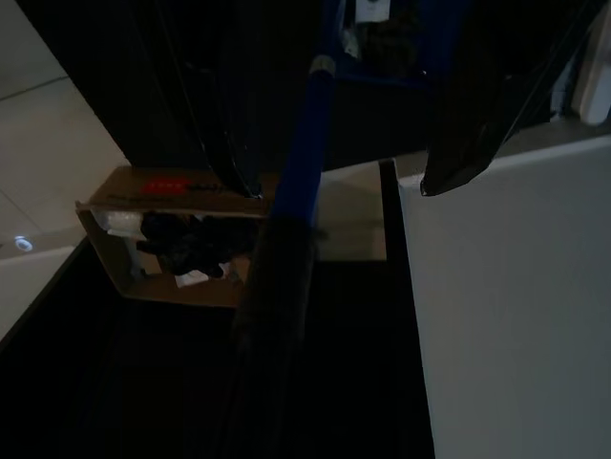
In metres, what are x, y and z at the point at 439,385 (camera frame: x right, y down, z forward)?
(0.158, 0.176, 0.438)

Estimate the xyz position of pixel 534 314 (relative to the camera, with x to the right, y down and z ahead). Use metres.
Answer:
(0.289, 0.099, 0.469)

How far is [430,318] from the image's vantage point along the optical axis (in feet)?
1.65

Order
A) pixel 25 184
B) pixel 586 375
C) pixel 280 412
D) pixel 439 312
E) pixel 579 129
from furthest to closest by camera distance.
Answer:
pixel 25 184
pixel 579 129
pixel 439 312
pixel 586 375
pixel 280 412

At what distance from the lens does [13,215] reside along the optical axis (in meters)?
0.94

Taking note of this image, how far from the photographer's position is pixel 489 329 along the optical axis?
1.546 ft

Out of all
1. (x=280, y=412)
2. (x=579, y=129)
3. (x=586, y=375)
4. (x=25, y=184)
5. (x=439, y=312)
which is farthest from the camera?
(x=25, y=184)

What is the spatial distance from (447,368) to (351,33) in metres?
0.53

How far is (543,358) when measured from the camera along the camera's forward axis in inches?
16.94

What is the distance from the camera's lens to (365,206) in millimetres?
842

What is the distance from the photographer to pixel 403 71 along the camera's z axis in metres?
0.64

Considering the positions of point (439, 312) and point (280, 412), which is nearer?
point (280, 412)

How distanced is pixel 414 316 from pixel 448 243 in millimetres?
150

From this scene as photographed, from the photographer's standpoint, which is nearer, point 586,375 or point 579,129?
point 586,375

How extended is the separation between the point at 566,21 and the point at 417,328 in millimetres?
478

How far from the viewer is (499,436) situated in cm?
38.6

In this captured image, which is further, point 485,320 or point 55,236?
point 55,236

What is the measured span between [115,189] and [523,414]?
786 mm

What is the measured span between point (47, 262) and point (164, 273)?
11.01 inches

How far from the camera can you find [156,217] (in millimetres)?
743

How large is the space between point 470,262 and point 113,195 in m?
0.68

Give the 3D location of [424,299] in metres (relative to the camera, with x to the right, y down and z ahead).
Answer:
(0.168, 0.090, 0.527)

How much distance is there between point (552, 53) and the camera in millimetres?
65
